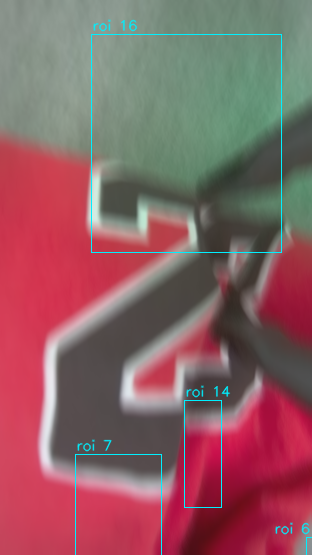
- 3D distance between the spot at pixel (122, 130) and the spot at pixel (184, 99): 1 in
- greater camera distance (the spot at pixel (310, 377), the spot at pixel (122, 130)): The spot at pixel (122, 130)
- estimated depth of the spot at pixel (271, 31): 3 in
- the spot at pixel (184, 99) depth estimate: 3 in
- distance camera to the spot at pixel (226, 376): 4 in
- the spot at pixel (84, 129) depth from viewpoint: 3 in
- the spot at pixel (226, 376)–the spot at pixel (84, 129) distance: 4 in
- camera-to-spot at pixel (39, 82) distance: 3 in
